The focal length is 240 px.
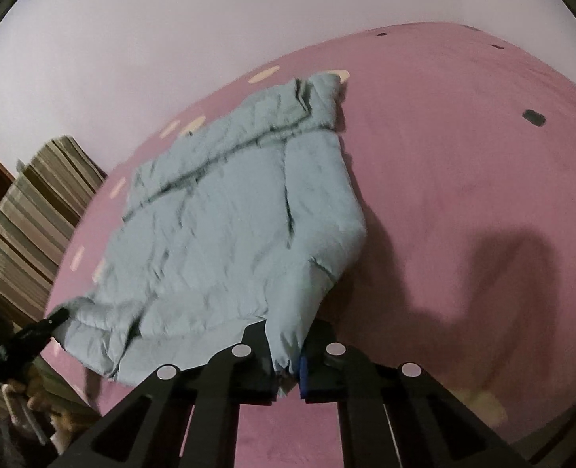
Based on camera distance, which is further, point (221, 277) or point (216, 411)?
point (221, 277)

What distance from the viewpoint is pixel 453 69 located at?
0.855ft

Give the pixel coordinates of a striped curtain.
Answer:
[28,223]

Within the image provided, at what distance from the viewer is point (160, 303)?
209 mm

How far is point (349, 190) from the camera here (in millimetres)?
192

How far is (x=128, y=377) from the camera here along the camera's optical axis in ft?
0.562

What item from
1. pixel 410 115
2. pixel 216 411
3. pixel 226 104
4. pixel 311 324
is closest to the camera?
pixel 216 411

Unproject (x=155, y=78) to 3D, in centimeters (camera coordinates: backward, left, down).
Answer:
(-68.4, 51.3, -61.1)

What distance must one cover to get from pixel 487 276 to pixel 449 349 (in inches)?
2.21

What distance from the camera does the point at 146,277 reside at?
0.244 metres

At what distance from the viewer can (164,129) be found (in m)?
0.802

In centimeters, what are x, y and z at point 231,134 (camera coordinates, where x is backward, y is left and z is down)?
(-34.4, 8.7, -15.5)

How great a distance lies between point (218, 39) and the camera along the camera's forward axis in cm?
59.8

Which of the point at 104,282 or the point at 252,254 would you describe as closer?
the point at 252,254

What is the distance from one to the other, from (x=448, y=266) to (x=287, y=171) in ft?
0.574

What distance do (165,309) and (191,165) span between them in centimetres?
22.9

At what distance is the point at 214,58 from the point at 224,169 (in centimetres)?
66.9

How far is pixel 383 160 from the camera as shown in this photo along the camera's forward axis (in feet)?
0.708
